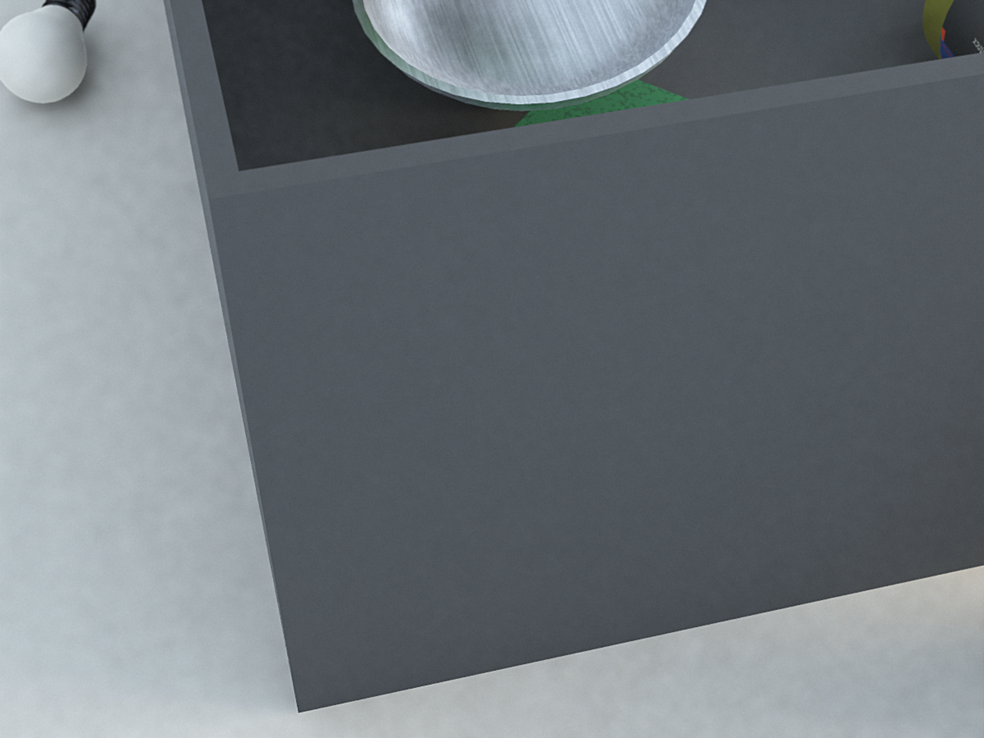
<question>Which is further off, the bulb at (x=46, y=50) or the point at (x=309, y=641)?</question>
<answer>bulb at (x=46, y=50)</answer>
<question>What's the depth of the point at (x=919, y=54) in this frame, in centimeters? No need to be exact. Number only.</question>
<answer>58</answer>
<question>Please tell me the depth of the point at (x=193, y=30) as seen from the camera. In centimeters, please. No need to be exact. Number only.</question>
<answer>31</answer>
<question>Can you measure the bulb at (x=46, y=50) to the point at (x=309, y=641), in centimeters? No need to be exact. Number only.</question>
<answer>26</answer>
<question>When you look at this photo, can you tell me which of the two, the point at (x=632, y=43) or the point at (x=222, y=67), is positioned farther away from the camera that took it?</question>
<answer>point at (x=222, y=67)</answer>
